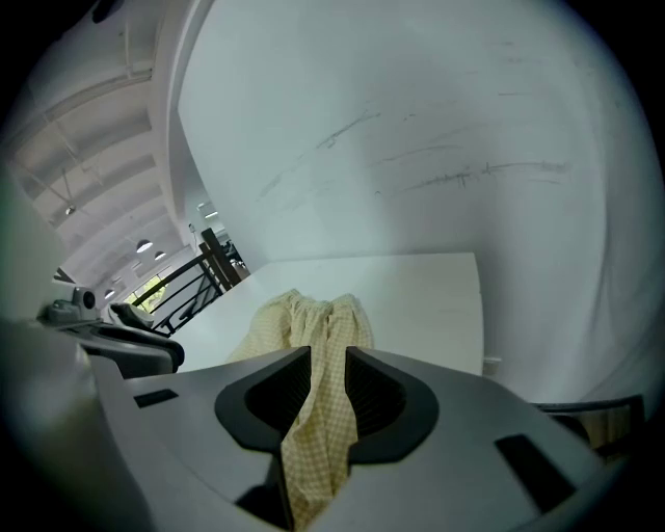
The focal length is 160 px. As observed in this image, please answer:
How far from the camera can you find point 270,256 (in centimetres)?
73.1

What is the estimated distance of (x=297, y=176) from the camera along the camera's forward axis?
1.254 feet

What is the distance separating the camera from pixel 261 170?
446 millimetres

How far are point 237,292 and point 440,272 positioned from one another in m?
0.678

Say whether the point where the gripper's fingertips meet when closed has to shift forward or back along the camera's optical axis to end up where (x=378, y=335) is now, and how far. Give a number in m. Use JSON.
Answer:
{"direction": "forward", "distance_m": 0.097}

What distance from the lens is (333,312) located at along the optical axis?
0.238m

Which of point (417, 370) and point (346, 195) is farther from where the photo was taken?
point (346, 195)

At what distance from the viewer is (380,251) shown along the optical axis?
0.370 meters

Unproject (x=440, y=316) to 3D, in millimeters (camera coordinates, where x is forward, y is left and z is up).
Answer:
(180, -147, -58)

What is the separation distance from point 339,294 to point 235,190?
0.694 meters

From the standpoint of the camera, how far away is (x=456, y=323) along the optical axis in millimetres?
160

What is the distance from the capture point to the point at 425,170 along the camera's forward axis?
0.724ft

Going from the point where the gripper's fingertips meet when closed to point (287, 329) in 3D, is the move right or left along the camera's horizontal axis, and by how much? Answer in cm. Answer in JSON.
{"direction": "left", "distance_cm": 5.8}

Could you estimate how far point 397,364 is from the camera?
7.7cm

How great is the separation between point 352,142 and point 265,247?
1.970ft

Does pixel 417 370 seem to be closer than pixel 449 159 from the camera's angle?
Yes

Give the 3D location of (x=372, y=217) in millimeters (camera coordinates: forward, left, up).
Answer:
(334, -95, 124)

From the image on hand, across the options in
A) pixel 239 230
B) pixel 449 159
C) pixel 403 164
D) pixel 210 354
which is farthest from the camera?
pixel 239 230

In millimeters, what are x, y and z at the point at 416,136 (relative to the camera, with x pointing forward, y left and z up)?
(196, -146, 233)

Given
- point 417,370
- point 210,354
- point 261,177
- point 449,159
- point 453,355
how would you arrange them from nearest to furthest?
point 417,370
point 453,355
point 449,159
point 210,354
point 261,177

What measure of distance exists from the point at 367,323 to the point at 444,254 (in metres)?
0.209

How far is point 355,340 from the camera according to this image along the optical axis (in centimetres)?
20.1

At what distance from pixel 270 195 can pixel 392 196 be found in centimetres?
40.8

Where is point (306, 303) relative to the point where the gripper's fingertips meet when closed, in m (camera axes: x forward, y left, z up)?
(0.148, 0.034, 0.001)

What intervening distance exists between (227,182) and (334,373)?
883mm

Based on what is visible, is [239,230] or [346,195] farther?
[239,230]

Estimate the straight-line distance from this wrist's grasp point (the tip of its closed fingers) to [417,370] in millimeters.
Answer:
65
